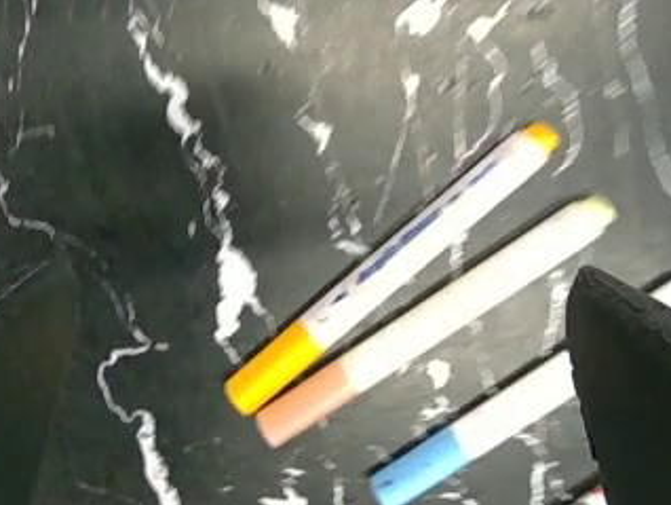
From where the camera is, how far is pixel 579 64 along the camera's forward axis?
0.816ft

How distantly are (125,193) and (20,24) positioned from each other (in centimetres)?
5.7

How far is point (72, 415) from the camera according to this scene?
9.91 inches

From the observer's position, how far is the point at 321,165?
0.807ft

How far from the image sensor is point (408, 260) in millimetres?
246

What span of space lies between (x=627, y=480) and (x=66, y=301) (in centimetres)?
9.5

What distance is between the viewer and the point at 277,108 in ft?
0.792

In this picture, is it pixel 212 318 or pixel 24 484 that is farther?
pixel 212 318

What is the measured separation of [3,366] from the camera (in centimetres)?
11.8

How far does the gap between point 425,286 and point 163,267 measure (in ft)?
0.260

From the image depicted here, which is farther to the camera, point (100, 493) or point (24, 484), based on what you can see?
point (100, 493)

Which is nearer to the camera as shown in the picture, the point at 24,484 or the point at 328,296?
the point at 24,484

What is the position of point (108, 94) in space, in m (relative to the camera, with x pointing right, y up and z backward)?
(-0.065, 0.046, -0.235)

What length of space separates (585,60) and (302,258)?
10.5 cm

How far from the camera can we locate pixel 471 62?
0.245 m

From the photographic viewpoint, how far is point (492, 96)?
24.8cm

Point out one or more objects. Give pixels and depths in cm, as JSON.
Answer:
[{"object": "pen caps", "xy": [271, 375], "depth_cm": 24.7}]

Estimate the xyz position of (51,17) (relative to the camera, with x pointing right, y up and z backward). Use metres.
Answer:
(-0.081, 0.067, -0.230)
